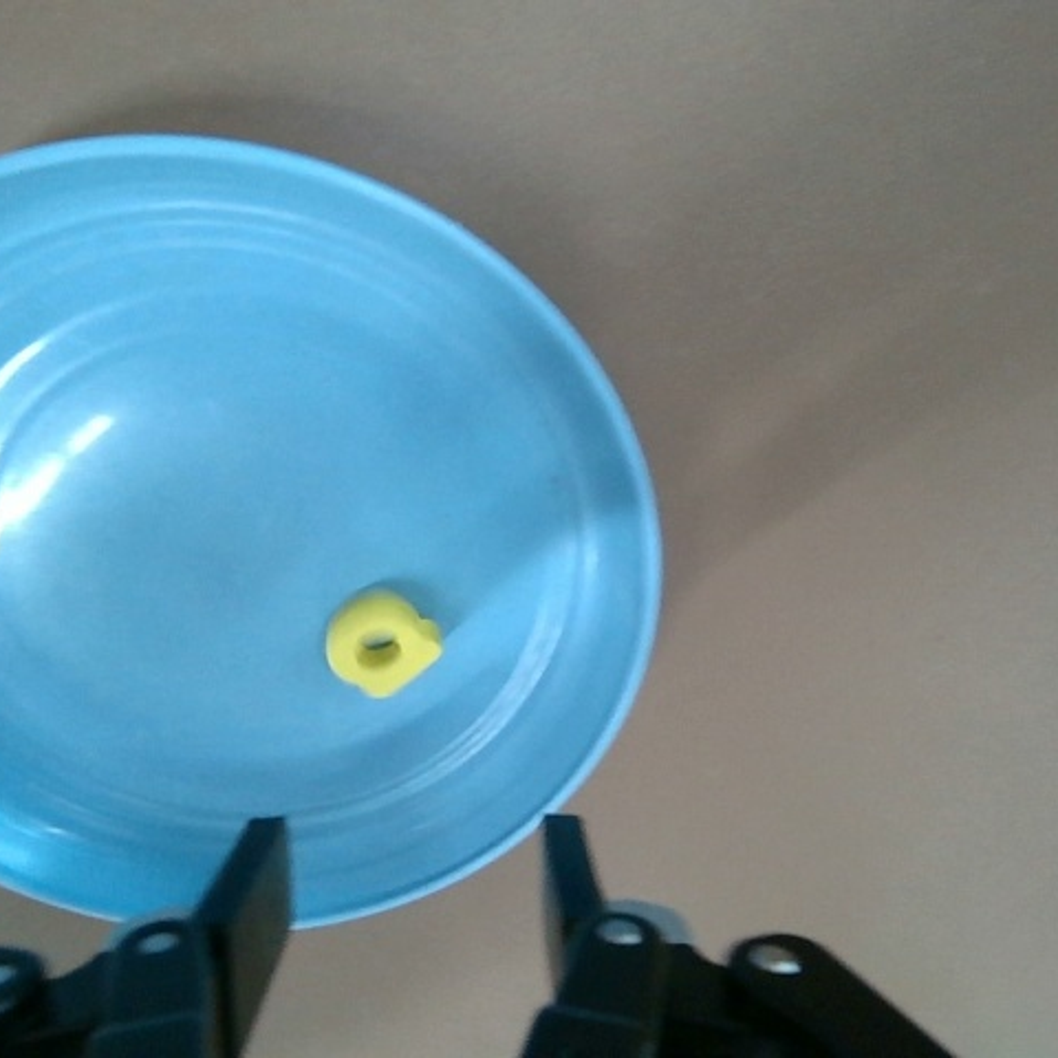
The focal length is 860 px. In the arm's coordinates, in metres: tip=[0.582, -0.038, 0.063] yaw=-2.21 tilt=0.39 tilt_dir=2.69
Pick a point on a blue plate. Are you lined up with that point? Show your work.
Blue plate: pixel (89, 463)
Spot straight below the gripper: (410, 684)
Error right in the picture: about -0.068 m
Error up in the picture: about 0.060 m
Picture right, in the arm's axes = (cos(yaw), sin(yaw)) = (cos(-2.21), sin(-2.21)) = (-0.597, -0.803)
Picture up, in the arm's axes = (-sin(yaw), cos(yaw)) = (0.803, -0.597)
Move = error right * picture right + error up * picture up = -0.068 * (-0.597, -0.803) + 0.060 * (0.803, -0.597) = (0.089, 0.019) m
New position = tip + move = (0.582, -0.038) + (0.089, 0.019) = (0.671, -0.019) m
Distance to move = sqrt(0.089^2 + 0.019^2) = 0.091 m
Lined up (within 0.02 m)? 0.091 >= 0.02, so no
